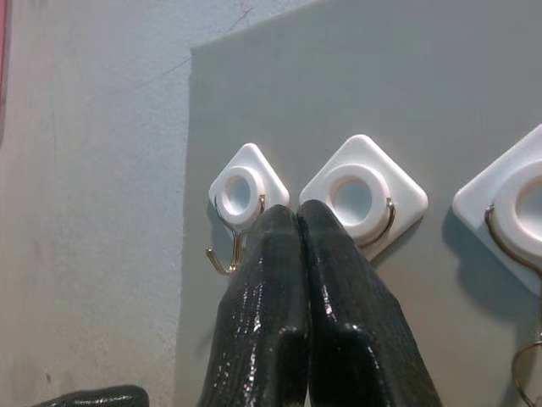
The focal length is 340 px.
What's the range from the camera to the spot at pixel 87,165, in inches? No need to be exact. 12
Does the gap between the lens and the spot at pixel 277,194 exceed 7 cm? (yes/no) yes
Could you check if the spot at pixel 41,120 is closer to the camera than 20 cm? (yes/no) no
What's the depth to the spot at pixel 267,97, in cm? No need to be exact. 18
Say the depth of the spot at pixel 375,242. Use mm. 132
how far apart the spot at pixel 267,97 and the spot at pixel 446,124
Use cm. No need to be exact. 9
